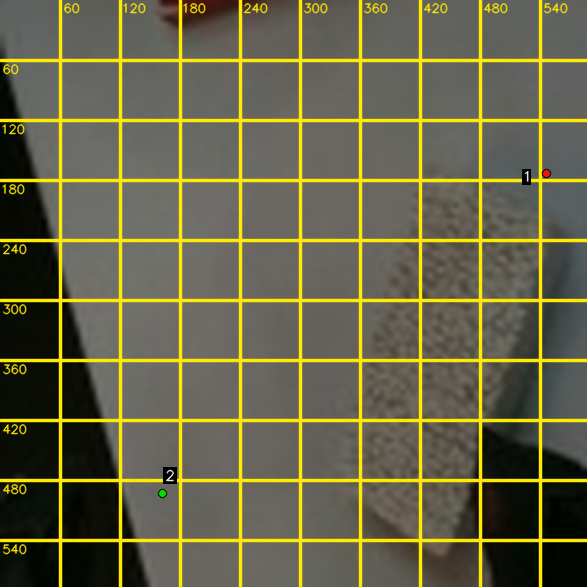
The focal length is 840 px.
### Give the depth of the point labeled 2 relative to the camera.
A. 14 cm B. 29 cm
B. 29 cm

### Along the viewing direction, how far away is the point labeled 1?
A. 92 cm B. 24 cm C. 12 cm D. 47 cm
B. 24 cm

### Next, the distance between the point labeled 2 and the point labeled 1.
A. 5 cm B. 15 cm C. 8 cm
B. 15 cm

